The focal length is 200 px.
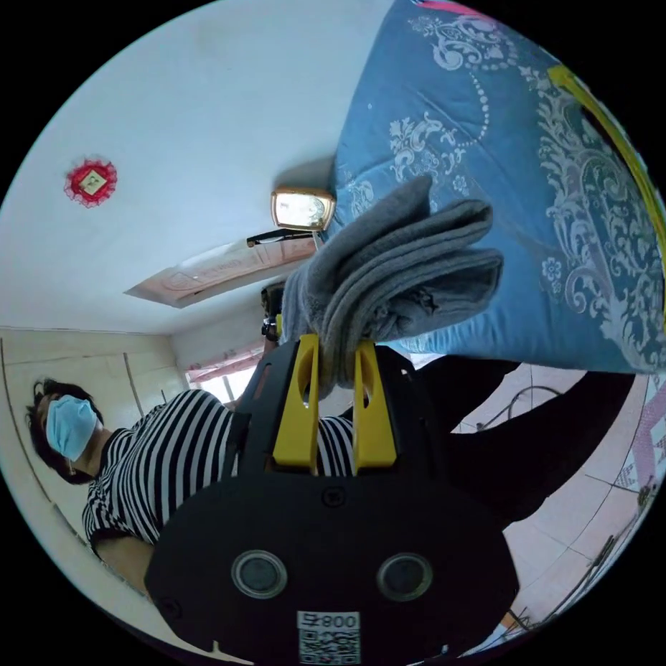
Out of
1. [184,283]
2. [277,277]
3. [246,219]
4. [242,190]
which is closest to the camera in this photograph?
[242,190]

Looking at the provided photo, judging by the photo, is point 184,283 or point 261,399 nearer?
point 261,399

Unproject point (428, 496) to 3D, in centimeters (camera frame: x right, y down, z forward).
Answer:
(2.7, 4.6, 4.1)

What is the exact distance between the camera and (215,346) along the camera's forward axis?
3.160 metres

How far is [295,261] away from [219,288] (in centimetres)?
98.0

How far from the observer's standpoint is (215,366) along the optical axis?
315.0 cm

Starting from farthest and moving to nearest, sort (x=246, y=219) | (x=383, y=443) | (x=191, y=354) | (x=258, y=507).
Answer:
1. (x=191, y=354)
2. (x=246, y=219)
3. (x=383, y=443)
4. (x=258, y=507)

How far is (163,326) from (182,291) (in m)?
1.212

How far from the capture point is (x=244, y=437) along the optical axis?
0.062 meters

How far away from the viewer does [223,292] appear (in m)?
2.231

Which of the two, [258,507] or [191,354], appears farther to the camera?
[191,354]

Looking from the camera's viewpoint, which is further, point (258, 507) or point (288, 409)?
point (288, 409)

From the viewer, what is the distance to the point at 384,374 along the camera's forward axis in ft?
0.288

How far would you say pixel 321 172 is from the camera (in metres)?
0.873

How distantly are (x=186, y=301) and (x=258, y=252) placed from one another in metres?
1.243

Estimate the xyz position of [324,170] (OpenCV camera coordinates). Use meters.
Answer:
(-0.045, -0.854, 0.861)

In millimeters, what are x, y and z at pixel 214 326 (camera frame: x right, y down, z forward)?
(-2077, -136, 3166)

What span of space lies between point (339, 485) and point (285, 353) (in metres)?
0.068

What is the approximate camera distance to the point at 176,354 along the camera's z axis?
10.044ft

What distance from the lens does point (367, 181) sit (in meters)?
0.597

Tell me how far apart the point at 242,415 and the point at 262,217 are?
1.367 m

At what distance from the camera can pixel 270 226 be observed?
1.259 metres

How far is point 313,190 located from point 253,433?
1148 mm
